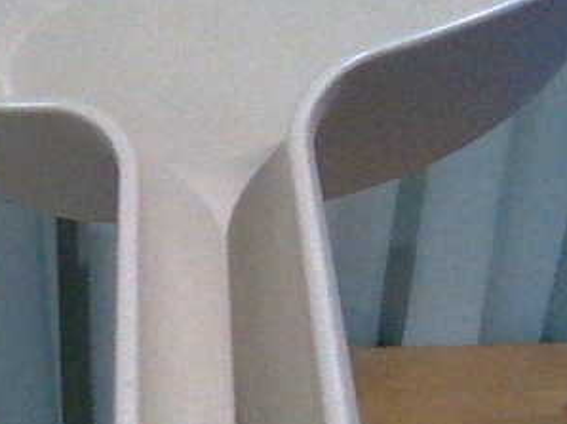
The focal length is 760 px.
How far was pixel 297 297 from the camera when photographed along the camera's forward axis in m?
0.089

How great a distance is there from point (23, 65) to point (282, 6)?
2.80 inches

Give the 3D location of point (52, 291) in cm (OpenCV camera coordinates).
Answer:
(-24.6, 8.4, 78.3)

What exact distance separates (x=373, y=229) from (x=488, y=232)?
123 mm

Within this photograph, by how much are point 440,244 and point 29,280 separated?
1.459 feet

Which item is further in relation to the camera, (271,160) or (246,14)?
(246,14)

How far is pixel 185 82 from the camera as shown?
19.6 cm

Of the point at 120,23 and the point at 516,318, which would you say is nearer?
the point at 120,23

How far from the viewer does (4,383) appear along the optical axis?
77.2 cm

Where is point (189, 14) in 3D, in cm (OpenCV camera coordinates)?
(-2.5, -5.2, 20.6)

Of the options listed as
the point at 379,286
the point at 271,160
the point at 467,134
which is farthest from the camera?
the point at 379,286

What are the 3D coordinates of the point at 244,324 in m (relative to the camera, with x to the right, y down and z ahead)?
(-0.005, 0.015, 0.105)

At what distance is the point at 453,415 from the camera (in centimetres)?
75.8

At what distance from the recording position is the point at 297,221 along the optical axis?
3.65 inches

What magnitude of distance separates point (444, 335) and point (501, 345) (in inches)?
2.71

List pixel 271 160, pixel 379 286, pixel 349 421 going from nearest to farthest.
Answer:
pixel 349 421 < pixel 271 160 < pixel 379 286

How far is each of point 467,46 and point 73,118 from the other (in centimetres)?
5.3

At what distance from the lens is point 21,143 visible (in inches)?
4.38

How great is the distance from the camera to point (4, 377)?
771 millimetres

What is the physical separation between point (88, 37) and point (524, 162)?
72.0 centimetres

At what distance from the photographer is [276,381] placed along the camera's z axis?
0.296ft

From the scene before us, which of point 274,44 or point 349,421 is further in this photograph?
point 274,44

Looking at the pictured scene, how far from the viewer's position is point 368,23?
19.9 centimetres
